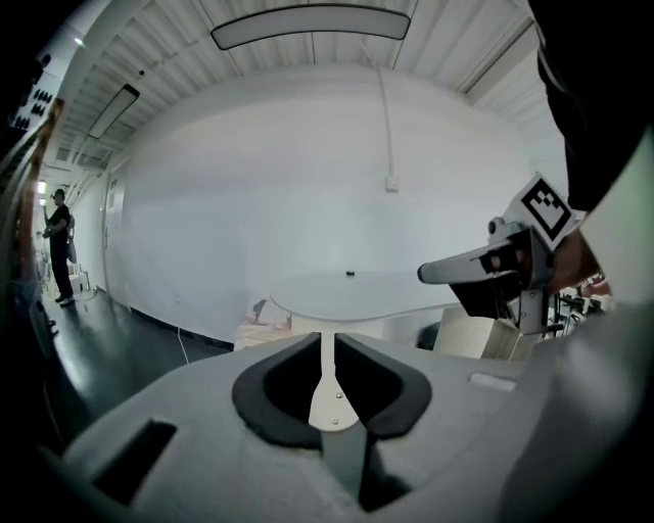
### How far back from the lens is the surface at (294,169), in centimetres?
It's 94.4 cm away.

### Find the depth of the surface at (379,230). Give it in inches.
38.0 in from the camera.

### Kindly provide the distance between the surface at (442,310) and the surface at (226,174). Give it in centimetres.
About 197.2 cm, straight-line.

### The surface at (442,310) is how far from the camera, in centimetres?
Close to 101.3 cm.

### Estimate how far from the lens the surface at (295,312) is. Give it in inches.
Roughly 15.8 in from the viewpoint.

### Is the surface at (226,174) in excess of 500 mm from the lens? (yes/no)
yes

